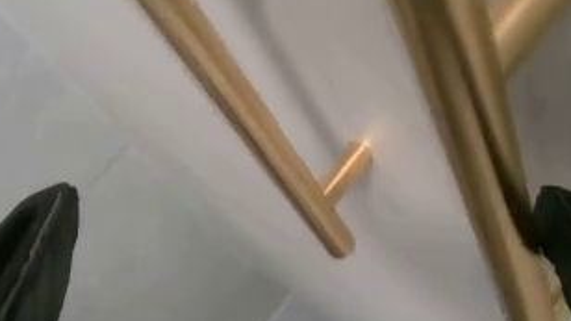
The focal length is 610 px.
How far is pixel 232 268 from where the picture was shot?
77.9cm

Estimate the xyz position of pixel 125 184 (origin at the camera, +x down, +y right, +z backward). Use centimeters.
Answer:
(2.6, -16.7, -63.3)

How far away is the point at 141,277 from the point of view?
68.8cm

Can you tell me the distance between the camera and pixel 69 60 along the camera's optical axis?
20.26 inches

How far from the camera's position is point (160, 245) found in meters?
0.691

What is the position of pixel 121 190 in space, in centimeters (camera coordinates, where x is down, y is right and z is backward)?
(3.1, -17.2, -63.4)

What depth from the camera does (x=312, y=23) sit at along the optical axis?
22.7 centimetres

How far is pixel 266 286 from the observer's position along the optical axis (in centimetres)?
83.4

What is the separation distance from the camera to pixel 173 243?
70.3 cm

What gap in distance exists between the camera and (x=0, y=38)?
509 millimetres

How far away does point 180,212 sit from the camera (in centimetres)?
69.4

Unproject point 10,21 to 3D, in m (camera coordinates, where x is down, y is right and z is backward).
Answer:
(-0.114, -0.227, -0.508)
